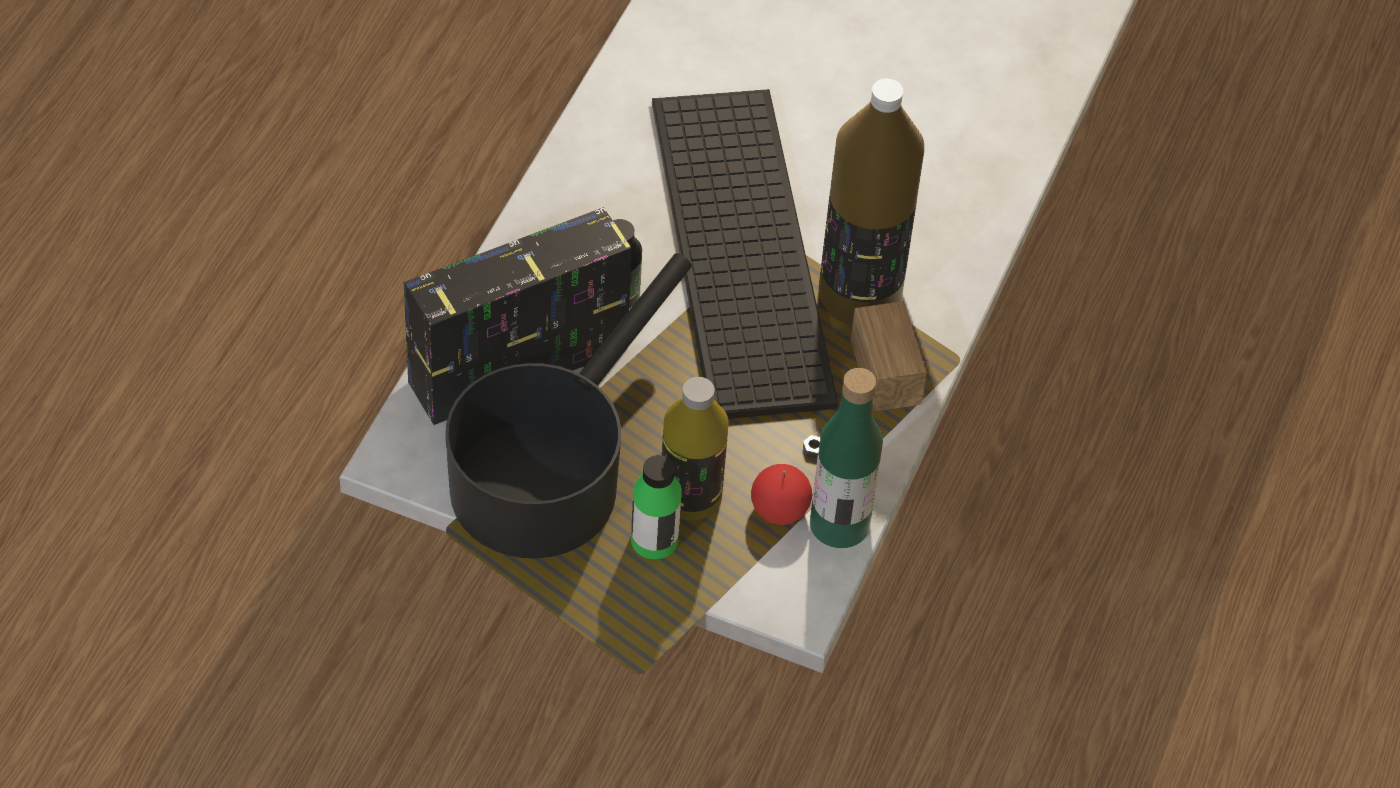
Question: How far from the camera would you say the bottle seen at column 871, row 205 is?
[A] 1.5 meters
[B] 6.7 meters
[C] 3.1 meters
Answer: C

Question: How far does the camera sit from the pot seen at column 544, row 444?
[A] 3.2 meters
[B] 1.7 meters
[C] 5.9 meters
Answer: A

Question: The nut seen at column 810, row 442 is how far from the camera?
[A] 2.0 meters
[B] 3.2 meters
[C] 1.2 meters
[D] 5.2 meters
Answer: B

